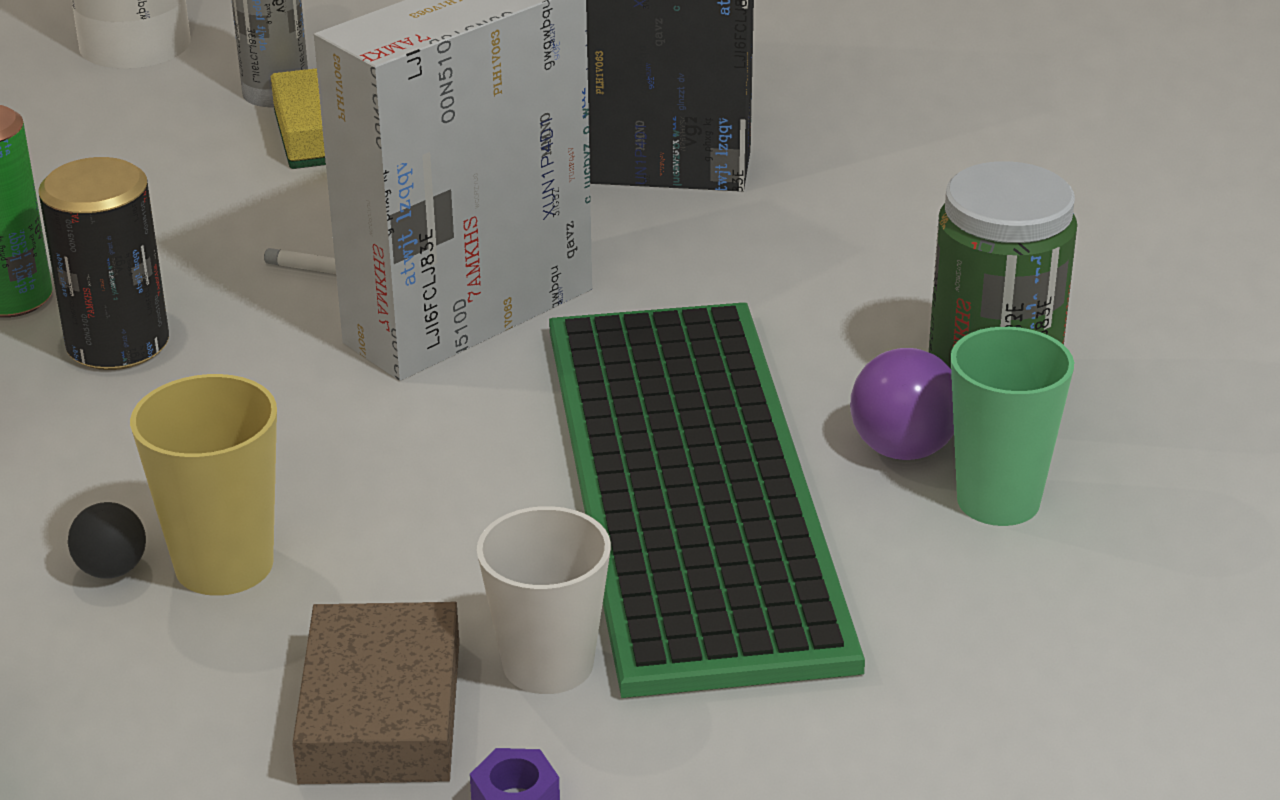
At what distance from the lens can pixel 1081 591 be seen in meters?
1.306

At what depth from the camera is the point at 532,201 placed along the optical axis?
1.496 m

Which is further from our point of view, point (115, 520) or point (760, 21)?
point (760, 21)

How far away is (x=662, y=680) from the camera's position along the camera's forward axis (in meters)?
1.231

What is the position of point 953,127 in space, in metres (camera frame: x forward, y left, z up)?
(1.758, -0.234, 0.204)

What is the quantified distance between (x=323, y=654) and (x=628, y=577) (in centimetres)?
17.6

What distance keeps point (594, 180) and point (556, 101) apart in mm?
219

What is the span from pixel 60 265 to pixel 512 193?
0.283 m

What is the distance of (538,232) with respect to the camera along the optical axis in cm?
151.2

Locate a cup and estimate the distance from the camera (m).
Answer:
(216,487), 1.257 m

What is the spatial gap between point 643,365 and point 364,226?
19.2cm

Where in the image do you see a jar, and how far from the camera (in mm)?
(1002, 253), 1362 mm

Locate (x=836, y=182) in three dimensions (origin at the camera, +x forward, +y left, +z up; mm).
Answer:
(1690, -141, 156)

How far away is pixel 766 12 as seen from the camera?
1925mm

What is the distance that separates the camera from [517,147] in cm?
146.6

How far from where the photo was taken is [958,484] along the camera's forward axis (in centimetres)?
136.2

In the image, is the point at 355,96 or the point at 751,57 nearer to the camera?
the point at 355,96

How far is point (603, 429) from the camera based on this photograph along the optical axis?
1409 mm

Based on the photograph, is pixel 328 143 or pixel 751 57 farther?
pixel 751 57
